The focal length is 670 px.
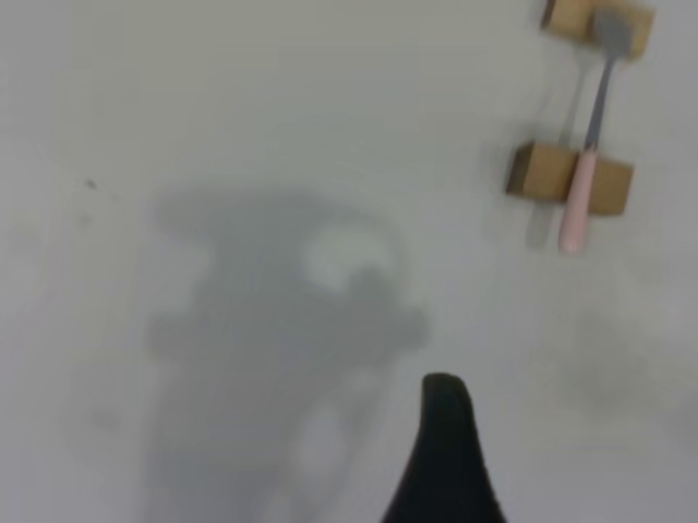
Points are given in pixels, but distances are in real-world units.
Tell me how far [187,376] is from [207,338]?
2.6cm

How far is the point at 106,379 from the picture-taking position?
1.296 ft

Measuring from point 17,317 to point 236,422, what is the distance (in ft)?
0.458

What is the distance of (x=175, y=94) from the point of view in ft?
1.307

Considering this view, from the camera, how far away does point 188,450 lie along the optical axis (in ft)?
1.312

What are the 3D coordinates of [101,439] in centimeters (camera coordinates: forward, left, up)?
(39.5, 14.9, -10.0)

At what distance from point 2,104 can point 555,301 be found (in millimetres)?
350

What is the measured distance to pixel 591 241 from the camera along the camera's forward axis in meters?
0.422

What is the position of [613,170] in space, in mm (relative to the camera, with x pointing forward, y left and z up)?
(392, -150, 58)

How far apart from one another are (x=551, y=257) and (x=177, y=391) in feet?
0.797

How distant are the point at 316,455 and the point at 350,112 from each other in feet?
0.691

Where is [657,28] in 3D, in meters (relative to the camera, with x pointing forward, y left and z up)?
(0.425, -0.189, 0.152)

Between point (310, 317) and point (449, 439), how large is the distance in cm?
31.0

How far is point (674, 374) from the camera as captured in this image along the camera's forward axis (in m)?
0.427

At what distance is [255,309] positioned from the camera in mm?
403

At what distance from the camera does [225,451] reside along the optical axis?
402 millimetres

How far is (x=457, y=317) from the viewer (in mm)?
414

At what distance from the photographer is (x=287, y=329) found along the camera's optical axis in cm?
40.4
